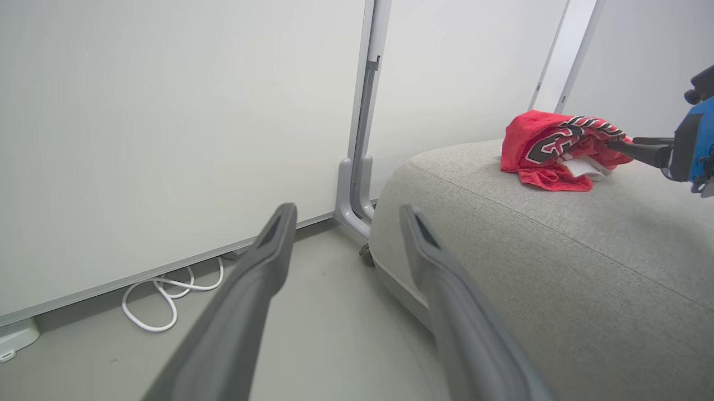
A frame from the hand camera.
Please verify whether the lens is less than 18 cm from the spot at (117,215). No
Estimate depth: the spot at (550,126). I need it in cm. Tell me briefly. 36.7 cm or so.
depth of the spot at (159,20)
I need it in cm. Tell me briefly. 38.0 cm, roughly.
how far away is the spot at (657,212) from the camera in this shot
I need it in cm. Answer in a sentence. The depth is 33.2 cm.
Estimate the camera's range to the spot at (55,240). I need it in cm. Answer in a sentence. Its depth is about 40.1 cm.
Note to self: check how much farther the spot at (527,15) is from the camera than the spot at (88,355). I need it in cm. Tell me briefly. Around 55.2 cm deeper.
Q: distance between the spot at (527,15) and the spot at (657,212)? I need it in cm. Tell me briefly. 97.7 cm
